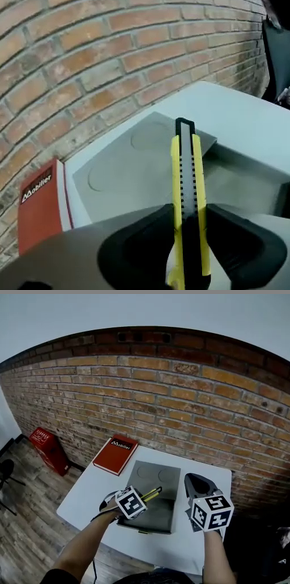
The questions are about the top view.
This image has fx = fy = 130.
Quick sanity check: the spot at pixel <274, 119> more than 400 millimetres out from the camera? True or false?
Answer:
false
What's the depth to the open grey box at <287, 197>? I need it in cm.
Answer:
11.6 centimetres
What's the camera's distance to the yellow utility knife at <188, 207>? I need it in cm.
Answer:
9.7 centimetres
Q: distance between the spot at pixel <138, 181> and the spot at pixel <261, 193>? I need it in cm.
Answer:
19.6 centimetres
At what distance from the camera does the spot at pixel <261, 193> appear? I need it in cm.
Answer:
14.3 centimetres
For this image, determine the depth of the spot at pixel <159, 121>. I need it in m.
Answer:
0.288 metres
